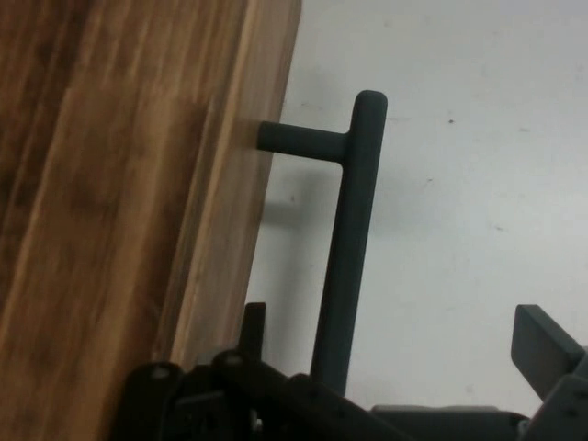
**From the camera, how far is the handle at 347,247? Use mm. Leave out the unit.**
233

**Is the separation between the spot at 192,263 and the camera under 400 mm? Answer yes or no.**
Yes

**Could you check if the spot at 197,121 is closer to the camera than 280 mm? Answer yes or no.**
Yes

